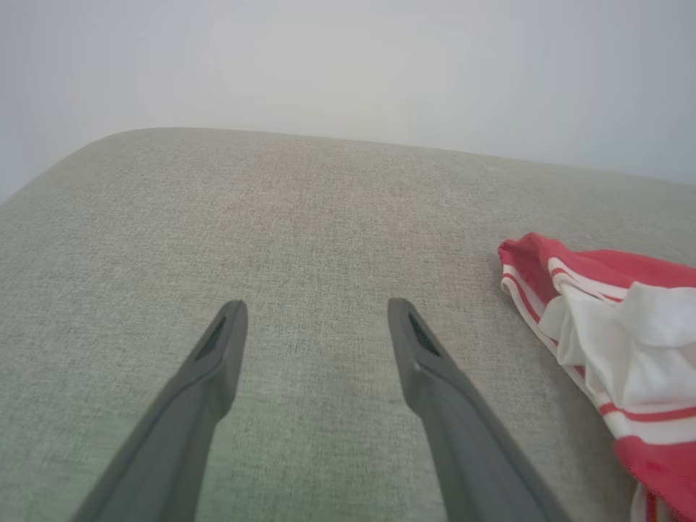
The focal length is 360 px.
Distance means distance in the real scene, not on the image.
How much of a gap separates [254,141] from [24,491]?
0.32 meters

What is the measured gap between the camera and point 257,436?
0.14 m

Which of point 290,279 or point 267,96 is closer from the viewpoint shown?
point 290,279

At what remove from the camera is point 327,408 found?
0.15m

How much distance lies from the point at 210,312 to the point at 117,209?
138mm

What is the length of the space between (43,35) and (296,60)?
352 mm

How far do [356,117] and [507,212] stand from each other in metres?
0.33

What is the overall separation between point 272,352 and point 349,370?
0.04 metres

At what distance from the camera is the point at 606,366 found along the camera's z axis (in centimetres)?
14.4

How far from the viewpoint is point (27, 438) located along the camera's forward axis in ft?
0.43

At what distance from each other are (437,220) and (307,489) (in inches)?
7.30

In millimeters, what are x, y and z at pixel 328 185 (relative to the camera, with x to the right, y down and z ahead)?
(-17, -62, 286)

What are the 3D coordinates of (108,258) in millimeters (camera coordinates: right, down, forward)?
(-150, -2, 209)

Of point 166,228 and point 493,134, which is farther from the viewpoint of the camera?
point 493,134

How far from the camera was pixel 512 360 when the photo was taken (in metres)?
0.17

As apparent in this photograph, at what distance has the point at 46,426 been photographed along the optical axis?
13.5 centimetres

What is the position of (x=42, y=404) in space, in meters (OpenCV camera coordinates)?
(-0.133, 0.063, 0.141)

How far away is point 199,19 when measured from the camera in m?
0.44

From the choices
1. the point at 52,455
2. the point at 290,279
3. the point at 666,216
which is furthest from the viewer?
the point at 666,216

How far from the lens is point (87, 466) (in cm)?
12.7

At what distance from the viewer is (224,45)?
1.508 feet

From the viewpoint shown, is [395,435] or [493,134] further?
[493,134]

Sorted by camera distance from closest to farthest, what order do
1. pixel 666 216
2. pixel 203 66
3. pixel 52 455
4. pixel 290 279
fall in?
pixel 52 455
pixel 290 279
pixel 666 216
pixel 203 66
